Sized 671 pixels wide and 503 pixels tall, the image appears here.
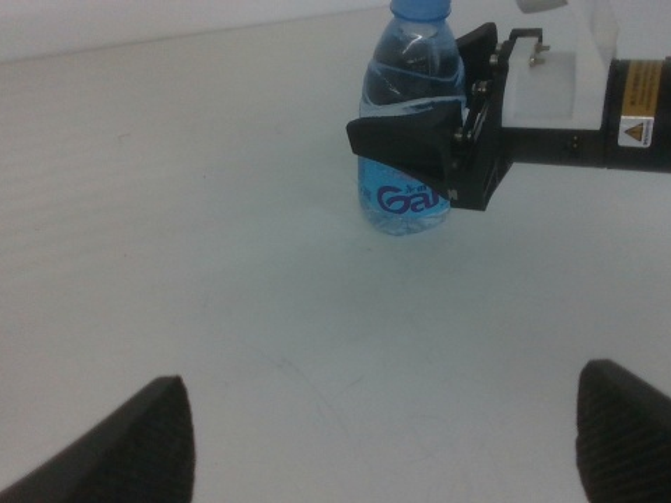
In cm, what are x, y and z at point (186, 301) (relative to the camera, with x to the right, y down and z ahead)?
(-9.4, 3.1, 40.7)

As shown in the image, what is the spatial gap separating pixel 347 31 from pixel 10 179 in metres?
0.329

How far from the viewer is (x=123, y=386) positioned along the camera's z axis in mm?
368

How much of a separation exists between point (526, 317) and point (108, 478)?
351 millimetres

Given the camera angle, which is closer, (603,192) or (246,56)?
(603,192)

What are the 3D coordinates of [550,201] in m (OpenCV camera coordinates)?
(0.162, -0.038, 0.472)

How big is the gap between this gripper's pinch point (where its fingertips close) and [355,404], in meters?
0.248

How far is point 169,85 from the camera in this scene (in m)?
0.555

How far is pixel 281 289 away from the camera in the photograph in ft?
1.359

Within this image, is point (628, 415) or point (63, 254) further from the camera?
point (63, 254)

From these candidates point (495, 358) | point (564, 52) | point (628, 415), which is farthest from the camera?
point (495, 358)

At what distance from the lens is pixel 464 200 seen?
333 mm

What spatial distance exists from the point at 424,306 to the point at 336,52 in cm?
29.7

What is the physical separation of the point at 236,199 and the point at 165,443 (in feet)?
1.225

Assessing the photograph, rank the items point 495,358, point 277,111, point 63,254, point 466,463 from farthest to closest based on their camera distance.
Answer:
point 277,111
point 63,254
point 495,358
point 466,463

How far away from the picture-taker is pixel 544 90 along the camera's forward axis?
0.310m

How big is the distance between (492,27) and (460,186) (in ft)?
0.341

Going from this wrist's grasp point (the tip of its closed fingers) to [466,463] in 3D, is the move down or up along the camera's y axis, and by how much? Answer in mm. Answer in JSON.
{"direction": "down", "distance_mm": 83}

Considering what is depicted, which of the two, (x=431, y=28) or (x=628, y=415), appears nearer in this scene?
(x=628, y=415)

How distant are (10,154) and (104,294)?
0.163 m

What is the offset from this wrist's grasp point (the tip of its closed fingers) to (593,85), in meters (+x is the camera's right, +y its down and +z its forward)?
(0.113, -0.110, 0.179)

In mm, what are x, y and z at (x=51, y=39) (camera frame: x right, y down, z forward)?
(-238, -178, 547)

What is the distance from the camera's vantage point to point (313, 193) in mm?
474

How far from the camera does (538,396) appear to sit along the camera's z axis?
1.198 feet

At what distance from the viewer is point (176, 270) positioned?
0.424 metres

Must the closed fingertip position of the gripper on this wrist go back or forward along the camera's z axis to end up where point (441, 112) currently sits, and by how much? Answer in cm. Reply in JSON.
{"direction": "forward", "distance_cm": 21.1}

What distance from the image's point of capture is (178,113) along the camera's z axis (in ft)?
1.743
